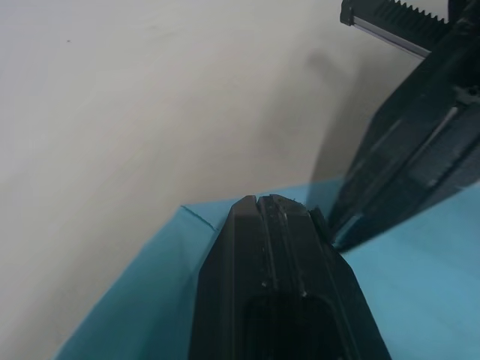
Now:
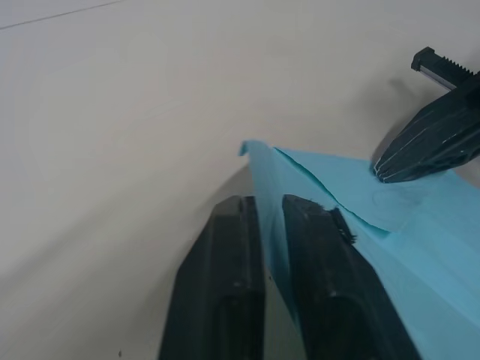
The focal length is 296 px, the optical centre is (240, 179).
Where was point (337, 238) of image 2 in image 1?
on the gripper
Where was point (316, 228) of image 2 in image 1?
on the gripper
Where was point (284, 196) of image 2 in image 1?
moved
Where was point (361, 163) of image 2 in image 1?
[298, 194]
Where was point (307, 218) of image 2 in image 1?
on the gripper
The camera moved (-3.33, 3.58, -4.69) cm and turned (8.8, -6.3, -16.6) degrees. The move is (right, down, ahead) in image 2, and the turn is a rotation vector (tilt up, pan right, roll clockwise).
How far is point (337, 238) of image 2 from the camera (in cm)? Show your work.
Same point in image 1: it moves with the camera, so can't triangulate
Estimated depth: about 6.9 cm
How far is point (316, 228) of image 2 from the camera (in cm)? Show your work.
Same point in image 1: it moves with the camera, so can't triangulate
Estimated depth: about 7.1 cm
